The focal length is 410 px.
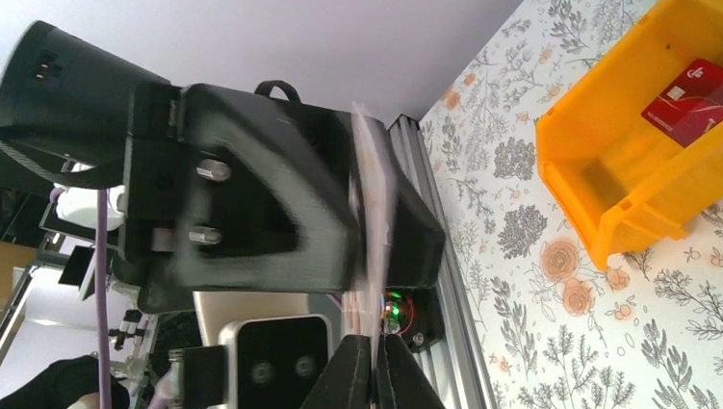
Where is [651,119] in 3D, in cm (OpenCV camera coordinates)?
(23.5, -6.9, 32.7)

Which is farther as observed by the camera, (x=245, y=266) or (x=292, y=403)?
(x=292, y=403)

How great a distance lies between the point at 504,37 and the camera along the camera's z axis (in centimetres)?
55.8

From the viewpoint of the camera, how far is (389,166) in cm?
11.9

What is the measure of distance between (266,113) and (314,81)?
573 millimetres

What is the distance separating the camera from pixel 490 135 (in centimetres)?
52.3

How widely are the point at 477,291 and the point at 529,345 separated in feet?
0.29

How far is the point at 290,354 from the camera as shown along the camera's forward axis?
0.17 metres

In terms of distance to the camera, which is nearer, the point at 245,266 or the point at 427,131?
the point at 245,266

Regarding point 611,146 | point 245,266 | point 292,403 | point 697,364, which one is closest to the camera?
point 245,266

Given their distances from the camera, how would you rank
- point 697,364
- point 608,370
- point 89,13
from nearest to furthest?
point 697,364 < point 608,370 < point 89,13

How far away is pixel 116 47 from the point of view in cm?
60.3

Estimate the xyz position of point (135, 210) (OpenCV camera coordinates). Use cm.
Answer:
(-7.8, 0.2, 14.4)

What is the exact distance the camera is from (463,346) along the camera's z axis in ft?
1.48

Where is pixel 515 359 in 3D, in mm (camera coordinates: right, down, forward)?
(150, 150, 394)

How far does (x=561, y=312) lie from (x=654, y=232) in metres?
0.12

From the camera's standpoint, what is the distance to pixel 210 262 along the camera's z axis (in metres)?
0.12

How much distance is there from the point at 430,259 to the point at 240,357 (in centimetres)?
9.5

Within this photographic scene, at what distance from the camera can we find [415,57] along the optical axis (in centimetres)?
65.1

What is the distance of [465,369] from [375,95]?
17.89 inches

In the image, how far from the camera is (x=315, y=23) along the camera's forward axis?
0.60 metres

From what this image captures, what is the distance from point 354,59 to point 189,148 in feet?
1.82

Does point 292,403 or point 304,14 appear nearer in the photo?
point 292,403
